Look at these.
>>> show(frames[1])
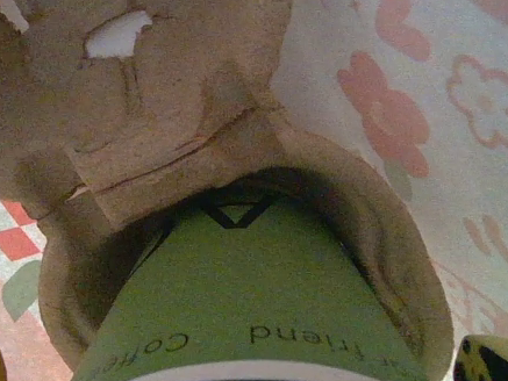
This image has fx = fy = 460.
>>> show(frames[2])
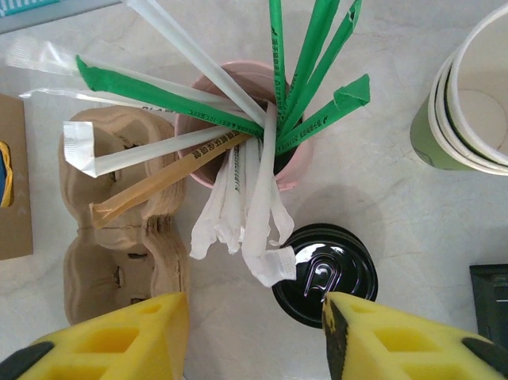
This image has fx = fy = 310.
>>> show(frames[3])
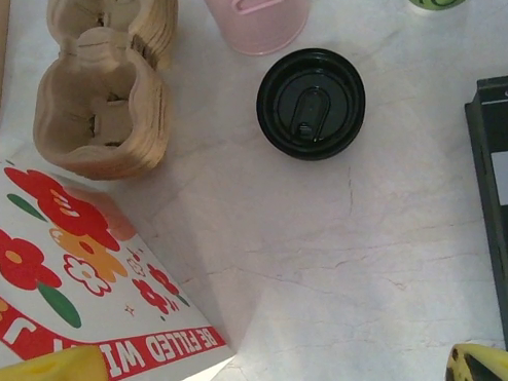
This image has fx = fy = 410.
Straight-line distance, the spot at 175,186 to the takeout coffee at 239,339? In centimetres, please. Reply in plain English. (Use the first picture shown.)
About 5.3 centimeters, straight-line.
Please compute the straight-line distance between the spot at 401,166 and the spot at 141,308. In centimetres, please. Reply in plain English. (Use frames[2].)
roughly 28.2 centimeters
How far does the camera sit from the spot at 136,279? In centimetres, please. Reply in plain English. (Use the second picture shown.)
The spot at 136,279 sits about 31.2 centimeters away.
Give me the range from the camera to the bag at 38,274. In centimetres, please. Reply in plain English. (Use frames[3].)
It's roughly 19.5 centimeters from the lens.
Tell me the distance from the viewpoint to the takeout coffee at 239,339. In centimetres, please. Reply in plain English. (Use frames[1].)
That's 6.9 centimeters.
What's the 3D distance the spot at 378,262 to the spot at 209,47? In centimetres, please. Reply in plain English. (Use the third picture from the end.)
The distance is about 7.1 centimeters.
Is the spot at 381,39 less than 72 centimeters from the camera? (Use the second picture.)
Yes.
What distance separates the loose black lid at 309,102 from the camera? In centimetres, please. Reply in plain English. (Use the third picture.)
Around 35.3 centimeters.
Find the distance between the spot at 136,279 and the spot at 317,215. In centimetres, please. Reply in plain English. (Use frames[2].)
Around 19.3 centimeters, point to point.
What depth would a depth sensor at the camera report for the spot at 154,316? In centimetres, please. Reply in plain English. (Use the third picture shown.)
That's 26.4 centimeters.
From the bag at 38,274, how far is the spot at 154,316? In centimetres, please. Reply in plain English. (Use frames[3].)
Around 9.0 centimeters.
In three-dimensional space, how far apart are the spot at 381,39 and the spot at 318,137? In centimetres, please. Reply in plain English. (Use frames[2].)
Around 11.3 centimeters, point to point.
